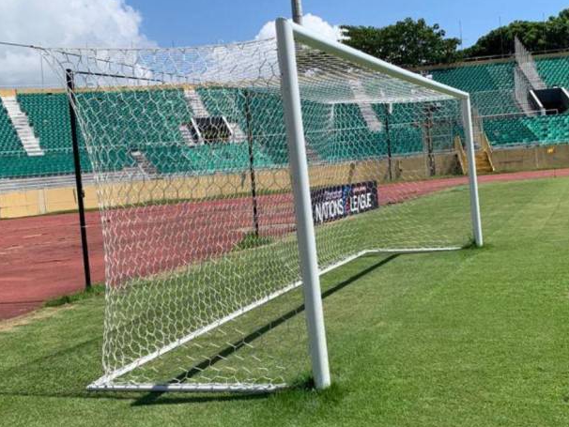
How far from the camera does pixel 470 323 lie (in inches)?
209

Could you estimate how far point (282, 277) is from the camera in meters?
8.43

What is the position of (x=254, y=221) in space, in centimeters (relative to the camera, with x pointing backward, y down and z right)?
(-979, 13, -46)

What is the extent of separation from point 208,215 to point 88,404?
161 inches

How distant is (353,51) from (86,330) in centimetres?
392

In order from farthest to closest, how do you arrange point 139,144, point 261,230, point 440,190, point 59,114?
point 59,114, point 440,190, point 261,230, point 139,144

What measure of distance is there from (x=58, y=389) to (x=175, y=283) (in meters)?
3.67

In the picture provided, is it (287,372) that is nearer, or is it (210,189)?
(287,372)

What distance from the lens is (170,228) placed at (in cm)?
862

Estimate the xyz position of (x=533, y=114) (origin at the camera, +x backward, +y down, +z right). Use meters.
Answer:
(-39.34, -6.29, 15.74)

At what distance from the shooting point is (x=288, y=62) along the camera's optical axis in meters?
4.09

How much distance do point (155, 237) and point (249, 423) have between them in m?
5.52

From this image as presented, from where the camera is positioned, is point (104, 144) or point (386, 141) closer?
point (104, 144)

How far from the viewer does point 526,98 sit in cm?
4151

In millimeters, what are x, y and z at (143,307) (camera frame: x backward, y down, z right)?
(-7207, 1075, -1616)

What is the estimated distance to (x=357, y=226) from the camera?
494 inches

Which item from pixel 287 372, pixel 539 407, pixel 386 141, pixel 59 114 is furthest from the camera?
pixel 59 114

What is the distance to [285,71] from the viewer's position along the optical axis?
4.09 metres

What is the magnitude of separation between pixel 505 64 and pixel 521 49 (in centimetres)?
304

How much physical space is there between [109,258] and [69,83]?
68.1 inches

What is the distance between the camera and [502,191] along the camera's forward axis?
19.2 metres

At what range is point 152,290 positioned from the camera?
8027 millimetres

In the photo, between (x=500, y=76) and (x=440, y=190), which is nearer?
(x=440, y=190)
